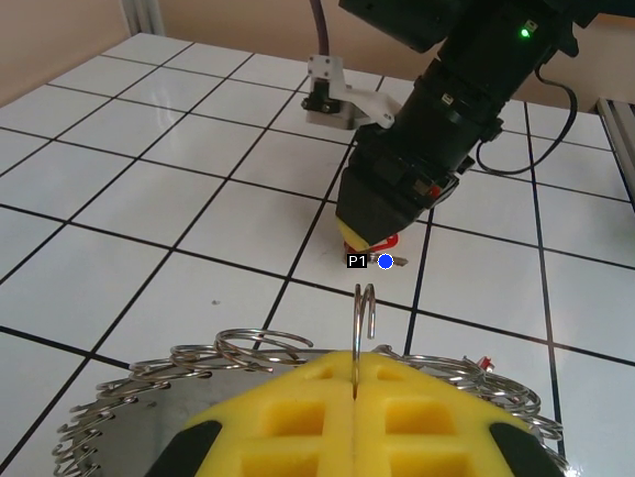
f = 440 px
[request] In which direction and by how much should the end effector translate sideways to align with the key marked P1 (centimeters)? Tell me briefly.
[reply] Probably 3 centimetres right.
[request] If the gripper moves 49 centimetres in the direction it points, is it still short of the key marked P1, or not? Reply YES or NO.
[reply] NO
